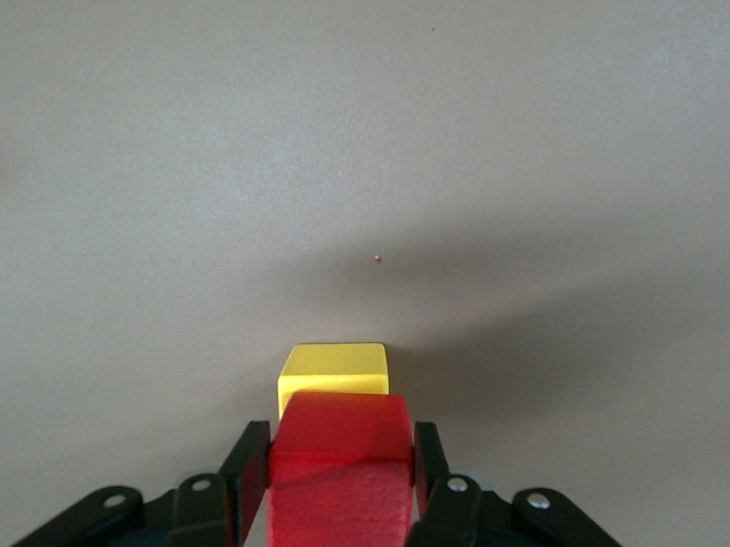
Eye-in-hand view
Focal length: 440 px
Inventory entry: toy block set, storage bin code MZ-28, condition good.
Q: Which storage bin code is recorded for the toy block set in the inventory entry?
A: The recorded storage bin code is MZ-28.
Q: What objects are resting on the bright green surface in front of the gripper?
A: The surface is not bright green but plain grey, and a yellow block is in front of the gripper.
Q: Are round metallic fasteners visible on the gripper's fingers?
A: Yes, they are visible.
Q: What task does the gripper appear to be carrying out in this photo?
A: The gripper appears to be handling a red block next to a yellow block, possibly to stack them.
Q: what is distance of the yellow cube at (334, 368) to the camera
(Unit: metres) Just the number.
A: 0.204
